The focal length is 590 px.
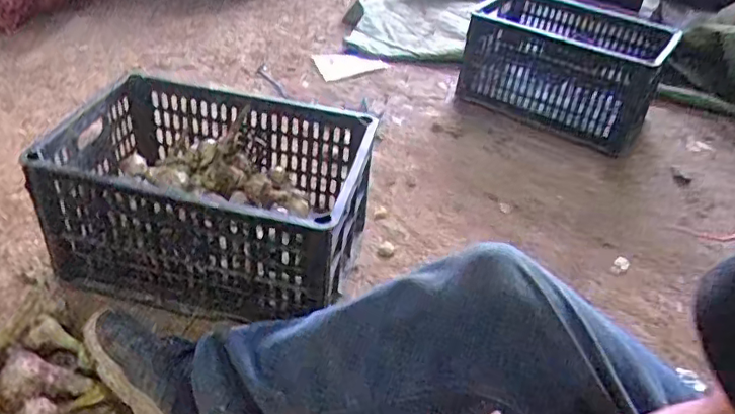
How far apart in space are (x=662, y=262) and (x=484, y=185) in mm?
378

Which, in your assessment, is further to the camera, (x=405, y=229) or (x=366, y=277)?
(x=405, y=229)

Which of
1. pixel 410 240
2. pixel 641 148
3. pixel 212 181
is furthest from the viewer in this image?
pixel 641 148

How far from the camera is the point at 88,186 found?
803mm

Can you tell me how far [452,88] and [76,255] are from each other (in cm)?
110.3

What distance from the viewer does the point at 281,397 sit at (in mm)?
624

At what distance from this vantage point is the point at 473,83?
1599 millimetres

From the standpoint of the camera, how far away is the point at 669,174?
143.5 centimetres

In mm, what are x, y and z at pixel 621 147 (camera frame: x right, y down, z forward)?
(663, -156, 1555)

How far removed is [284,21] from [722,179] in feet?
4.24

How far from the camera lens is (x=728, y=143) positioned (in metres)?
1.59

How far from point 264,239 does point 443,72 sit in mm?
1108

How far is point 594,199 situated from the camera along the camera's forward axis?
1.29m

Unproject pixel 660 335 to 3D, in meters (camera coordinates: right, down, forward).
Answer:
(0.495, 0.217, 1.007)

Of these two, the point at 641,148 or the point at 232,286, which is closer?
the point at 232,286

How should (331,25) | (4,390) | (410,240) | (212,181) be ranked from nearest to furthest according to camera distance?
(4,390)
(212,181)
(410,240)
(331,25)

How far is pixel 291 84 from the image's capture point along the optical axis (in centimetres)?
153.5

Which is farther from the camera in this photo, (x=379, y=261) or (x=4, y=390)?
(x=379, y=261)

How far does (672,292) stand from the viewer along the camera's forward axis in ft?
3.59

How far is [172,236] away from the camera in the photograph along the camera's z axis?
0.82 metres

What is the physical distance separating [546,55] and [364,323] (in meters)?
1.04

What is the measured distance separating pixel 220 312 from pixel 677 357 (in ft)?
2.45

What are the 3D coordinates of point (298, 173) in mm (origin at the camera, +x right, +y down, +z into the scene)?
(-123, -59, 1050)
